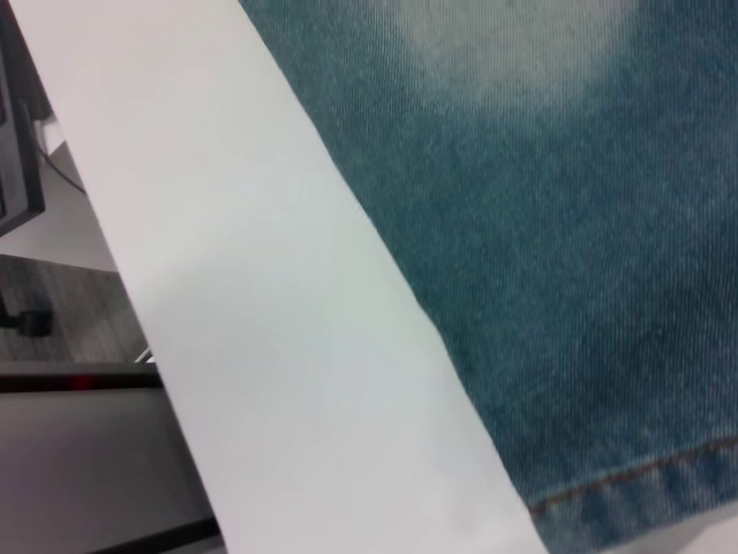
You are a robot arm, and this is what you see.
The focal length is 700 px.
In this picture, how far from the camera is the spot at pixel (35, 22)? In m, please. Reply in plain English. Depth: 0.339 metres.
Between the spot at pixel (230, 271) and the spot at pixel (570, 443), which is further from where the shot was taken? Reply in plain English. I think the spot at pixel (230, 271).
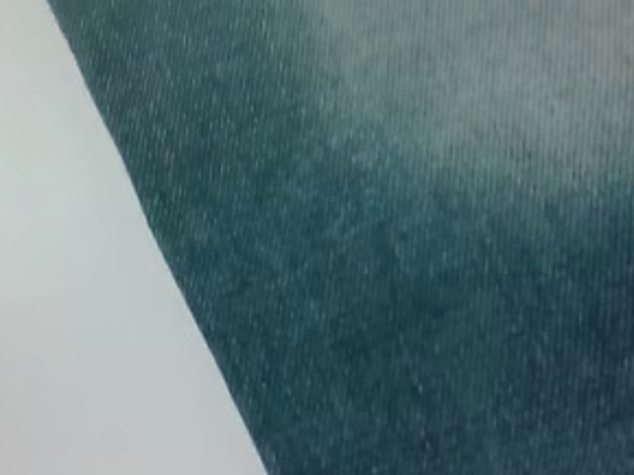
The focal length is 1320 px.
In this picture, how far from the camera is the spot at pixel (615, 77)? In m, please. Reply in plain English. Depth: 0.217 metres.
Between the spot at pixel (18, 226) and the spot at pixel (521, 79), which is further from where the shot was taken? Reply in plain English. I think the spot at pixel (18, 226).
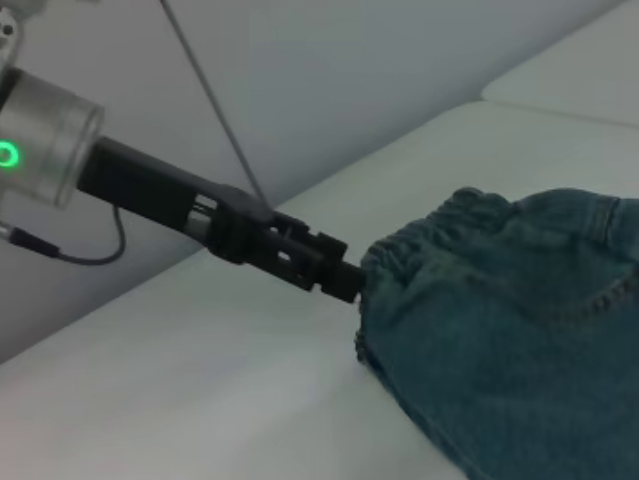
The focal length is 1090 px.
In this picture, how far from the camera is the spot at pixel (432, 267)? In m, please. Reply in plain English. Depth: 0.611 metres.
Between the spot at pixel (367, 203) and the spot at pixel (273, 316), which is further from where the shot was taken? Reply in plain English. I think the spot at pixel (367, 203).
